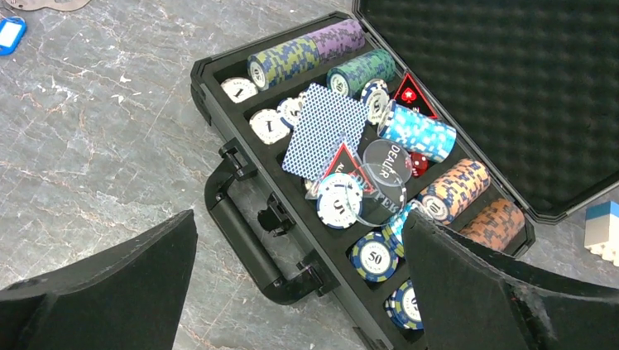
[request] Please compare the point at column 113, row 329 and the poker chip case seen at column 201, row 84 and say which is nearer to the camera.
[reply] The point at column 113, row 329.
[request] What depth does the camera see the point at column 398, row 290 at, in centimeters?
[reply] 30.4 cm.
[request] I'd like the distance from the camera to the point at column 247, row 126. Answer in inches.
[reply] 12.8 in.
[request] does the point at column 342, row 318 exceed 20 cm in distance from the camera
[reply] Yes.
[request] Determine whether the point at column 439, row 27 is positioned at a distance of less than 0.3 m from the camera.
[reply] No.
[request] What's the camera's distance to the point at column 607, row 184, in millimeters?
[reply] 352 mm.
